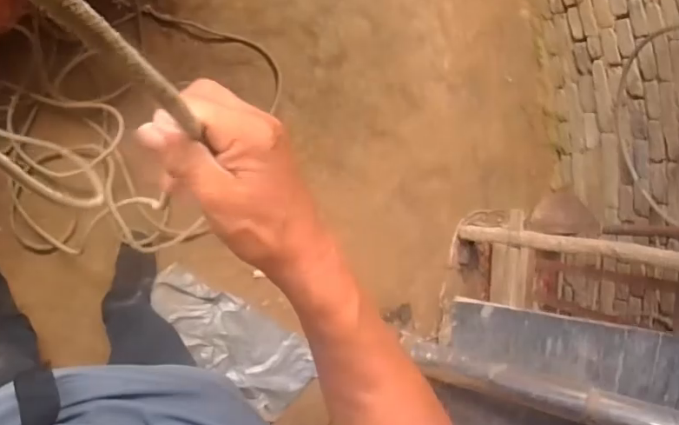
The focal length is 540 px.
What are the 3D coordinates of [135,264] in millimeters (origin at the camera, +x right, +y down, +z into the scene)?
(-510, 130, 1269)

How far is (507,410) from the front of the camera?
1531 millimetres

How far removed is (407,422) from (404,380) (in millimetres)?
29

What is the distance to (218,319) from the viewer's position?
4.682ft

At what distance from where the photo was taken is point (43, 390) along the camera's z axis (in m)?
0.319

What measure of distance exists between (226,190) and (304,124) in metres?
1.208

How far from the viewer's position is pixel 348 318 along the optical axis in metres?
0.338

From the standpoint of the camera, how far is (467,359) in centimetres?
155.2

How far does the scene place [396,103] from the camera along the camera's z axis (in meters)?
1.618

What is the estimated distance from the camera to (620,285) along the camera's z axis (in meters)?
1.779

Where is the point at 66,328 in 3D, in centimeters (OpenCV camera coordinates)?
(-66.9, 28.8, 117.6)

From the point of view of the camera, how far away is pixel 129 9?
1140 mm

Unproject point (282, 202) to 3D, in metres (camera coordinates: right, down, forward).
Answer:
(-0.034, -0.006, 0.318)

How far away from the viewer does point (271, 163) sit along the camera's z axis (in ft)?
1.027
